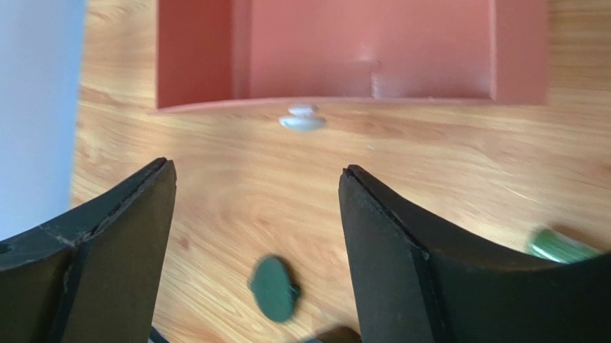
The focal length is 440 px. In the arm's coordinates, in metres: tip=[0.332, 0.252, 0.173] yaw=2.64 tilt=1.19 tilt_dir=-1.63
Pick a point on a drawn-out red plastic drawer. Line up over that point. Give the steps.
Drawn-out red plastic drawer: pixel (367, 2)
Going straight down, the gripper lands at: (454, 170)
Offset right in the image ≈ -0.005 m
Offset up in the image ≈ 0.083 m
Image right, in the arm's axes = (cos(yaw), sin(yaw)) = (cos(2.64), sin(2.64)) = (-0.877, 0.481)
Image up, in the arm's axes = (-sin(yaw), cos(yaw)) = (-0.481, -0.877)
Move = offset right × image right + offset up × image up = -0.005 × (-0.877, 0.481) + 0.083 × (-0.481, -0.877) = (-0.036, -0.075) m
New position = tip + move = (0.332, 0.252) + (-0.036, -0.075) = (0.296, 0.177) m
Distance to move = √((-0.036)² + (-0.075)²) = 0.083 m
Lined up already (within 0.02 m)? 0.083 ≥ 0.02, so no
